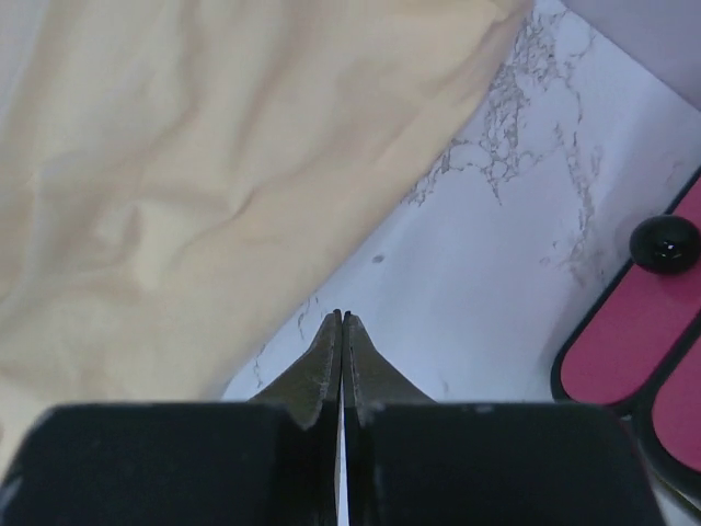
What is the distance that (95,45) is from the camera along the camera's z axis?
0.188 metres

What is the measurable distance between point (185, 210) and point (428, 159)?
126 millimetres

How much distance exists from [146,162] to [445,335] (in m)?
0.177

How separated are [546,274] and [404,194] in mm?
96

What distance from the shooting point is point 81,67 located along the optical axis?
0.631 ft

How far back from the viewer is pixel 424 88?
0.729 feet

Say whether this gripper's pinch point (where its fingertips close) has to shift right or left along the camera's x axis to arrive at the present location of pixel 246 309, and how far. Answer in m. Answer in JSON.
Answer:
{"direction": "left", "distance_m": 0.050}

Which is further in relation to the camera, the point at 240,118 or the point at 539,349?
the point at 539,349

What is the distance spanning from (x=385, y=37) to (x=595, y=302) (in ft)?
0.626

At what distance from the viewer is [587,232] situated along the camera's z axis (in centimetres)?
24.6

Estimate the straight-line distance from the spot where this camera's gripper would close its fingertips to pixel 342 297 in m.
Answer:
0.077

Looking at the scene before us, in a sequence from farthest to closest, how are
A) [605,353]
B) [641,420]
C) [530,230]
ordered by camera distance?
[530,230] → [605,353] → [641,420]

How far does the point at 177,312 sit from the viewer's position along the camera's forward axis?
212 millimetres

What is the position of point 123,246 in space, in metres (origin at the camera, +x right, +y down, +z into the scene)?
(-0.108, -0.009, 0.204)

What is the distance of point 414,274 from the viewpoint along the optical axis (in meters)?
0.231

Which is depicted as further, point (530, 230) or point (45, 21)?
point (530, 230)

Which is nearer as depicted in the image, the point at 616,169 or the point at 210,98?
the point at 210,98

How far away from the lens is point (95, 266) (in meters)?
0.203

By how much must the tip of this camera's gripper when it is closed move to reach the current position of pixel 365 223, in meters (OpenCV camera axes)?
(0.011, -0.042, 0.075)

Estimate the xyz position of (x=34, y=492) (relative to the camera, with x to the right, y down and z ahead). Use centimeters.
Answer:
(-2.2, 1.6, 3.0)

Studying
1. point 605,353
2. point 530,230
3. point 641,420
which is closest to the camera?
point 641,420

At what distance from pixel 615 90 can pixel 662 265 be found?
10.4 centimetres

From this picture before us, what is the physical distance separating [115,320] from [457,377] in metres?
0.182

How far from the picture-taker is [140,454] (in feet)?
0.104

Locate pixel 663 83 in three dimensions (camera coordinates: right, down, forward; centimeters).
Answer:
(18.2, -10.4, 24.5)

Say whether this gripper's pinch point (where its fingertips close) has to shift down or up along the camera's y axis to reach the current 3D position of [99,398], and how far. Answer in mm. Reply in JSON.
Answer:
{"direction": "down", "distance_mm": 45}

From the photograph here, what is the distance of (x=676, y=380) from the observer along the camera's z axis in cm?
18.0
